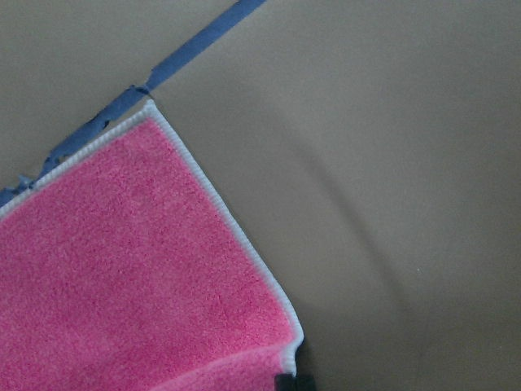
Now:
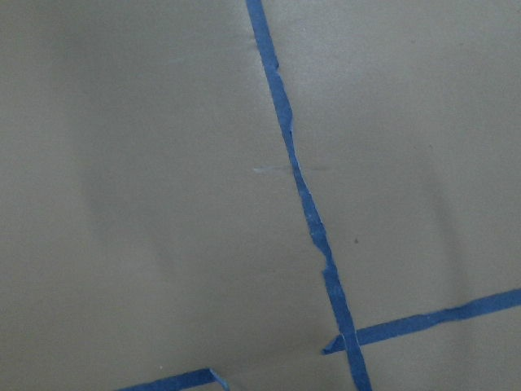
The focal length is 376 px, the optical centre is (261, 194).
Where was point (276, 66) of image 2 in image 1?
out of view
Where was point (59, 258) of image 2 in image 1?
out of view
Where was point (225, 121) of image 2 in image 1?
out of view
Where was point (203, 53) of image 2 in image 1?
out of view
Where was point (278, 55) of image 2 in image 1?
out of view
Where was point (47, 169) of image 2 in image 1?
out of view
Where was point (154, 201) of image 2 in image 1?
out of view
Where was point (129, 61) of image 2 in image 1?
out of view
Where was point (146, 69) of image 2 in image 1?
out of view
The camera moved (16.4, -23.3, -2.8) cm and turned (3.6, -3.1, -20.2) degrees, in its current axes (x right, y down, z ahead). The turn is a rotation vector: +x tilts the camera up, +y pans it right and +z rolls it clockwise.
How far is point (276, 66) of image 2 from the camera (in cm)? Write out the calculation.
Same point in image 1: out of view, so can't triangulate
Depth: about 24.9 cm
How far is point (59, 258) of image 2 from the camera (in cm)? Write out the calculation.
Same point in image 1: out of view, so can't triangulate
Depth: about 25.9 cm
